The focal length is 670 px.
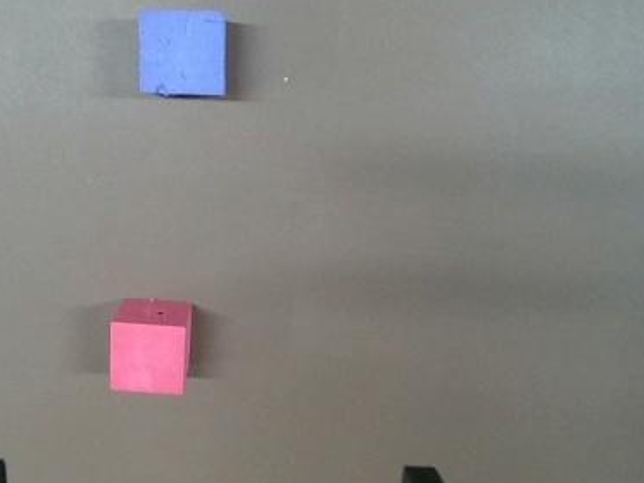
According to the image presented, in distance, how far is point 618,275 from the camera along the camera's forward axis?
2.018ft

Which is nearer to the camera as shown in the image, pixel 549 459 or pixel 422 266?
pixel 422 266

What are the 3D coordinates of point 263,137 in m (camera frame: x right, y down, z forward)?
(-0.050, -0.086, 0.553)

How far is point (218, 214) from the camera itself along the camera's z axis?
1.846 ft

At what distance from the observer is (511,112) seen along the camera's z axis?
572mm

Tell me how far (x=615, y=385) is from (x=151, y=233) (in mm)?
441

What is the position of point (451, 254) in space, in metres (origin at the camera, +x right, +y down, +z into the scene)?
(0.110, 0.011, 0.593)

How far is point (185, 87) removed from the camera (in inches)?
19.08

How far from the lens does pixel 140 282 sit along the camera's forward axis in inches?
22.33

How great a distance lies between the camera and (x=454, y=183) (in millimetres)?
580

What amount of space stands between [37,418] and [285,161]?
1.065 ft

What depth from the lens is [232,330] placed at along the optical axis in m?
0.59

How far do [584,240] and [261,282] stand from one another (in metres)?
0.28

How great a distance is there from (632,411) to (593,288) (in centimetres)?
12.8

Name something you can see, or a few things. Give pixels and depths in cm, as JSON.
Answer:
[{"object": "pinkish-red cube", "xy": [151, 345], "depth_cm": 52.2}, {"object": "purple cube", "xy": [182, 54], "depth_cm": 47.9}]

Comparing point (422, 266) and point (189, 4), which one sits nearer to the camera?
point (189, 4)

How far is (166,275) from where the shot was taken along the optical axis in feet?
1.87

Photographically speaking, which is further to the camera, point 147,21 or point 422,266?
point 422,266
